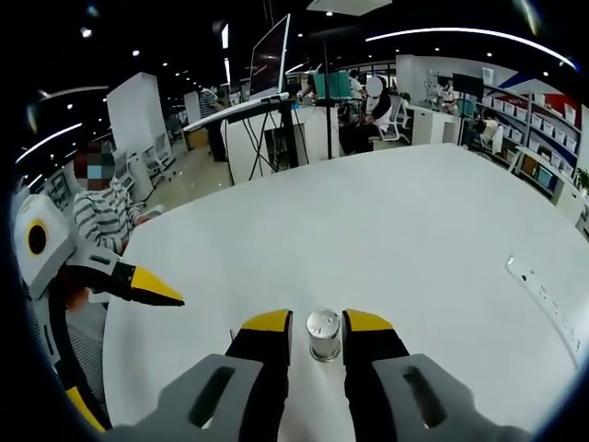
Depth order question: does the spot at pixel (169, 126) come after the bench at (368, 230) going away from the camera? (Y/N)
Y
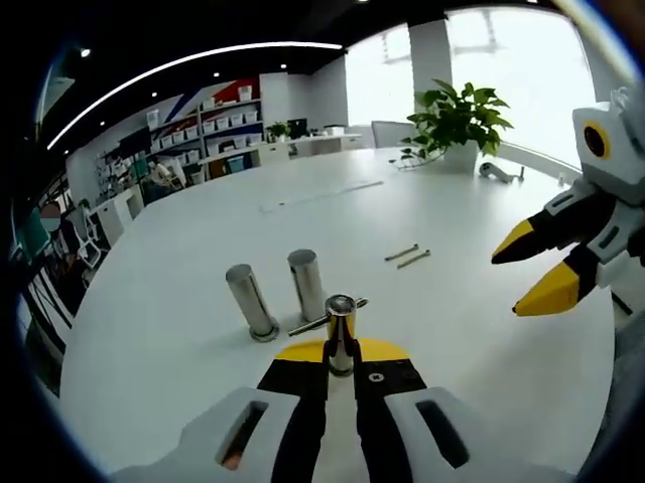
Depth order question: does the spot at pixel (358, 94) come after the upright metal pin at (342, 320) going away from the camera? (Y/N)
Y
